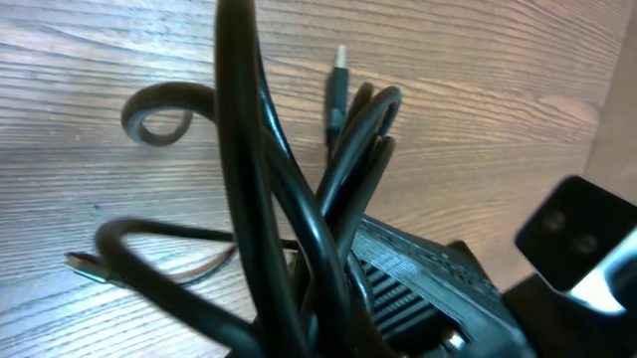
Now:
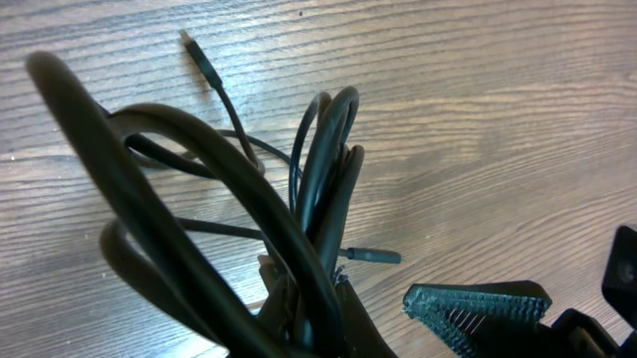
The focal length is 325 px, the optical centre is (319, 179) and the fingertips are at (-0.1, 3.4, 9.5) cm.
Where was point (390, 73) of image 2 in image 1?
[330, 32]
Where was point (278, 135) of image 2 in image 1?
[195, 67]
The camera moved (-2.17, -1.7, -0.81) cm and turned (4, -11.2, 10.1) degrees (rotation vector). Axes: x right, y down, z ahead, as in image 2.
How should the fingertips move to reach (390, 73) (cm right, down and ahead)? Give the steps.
Match in image 1: (330, 32)
Lens distortion: small
Corrected for the turn = (330, 32) rotated by (-4, 11.2, -10.1) degrees = (369, 51)
Parallax in y = 51 - 73 = -22 px
Pixels from centre = 51 - 179 = -128 px
Depth = (focal length × move down - pixels from centre × move ahead) / parallax = (325 × (-1.7) - (-128) × (-0.81)) / (-22) = (-552.5 - 103.68) / (-22) = -656.18 / (-22) = 29.8 cm
Right of the camera = (x - centre x) × depth / focal length = (390 - 319) × 29.8 / 325 = 6.5 cm
Down from the camera = (y - centre y) × depth / focal length = (73 - 179) × 29.8 / 325 = -9.7 cm
Offset = (right, down, depth) - fingertips = (6.5, -9.7, 29.8) - (-0.1, 3.4, 9.5) = (6.6, -13.1, 20.3) cm
Between the fingers? no
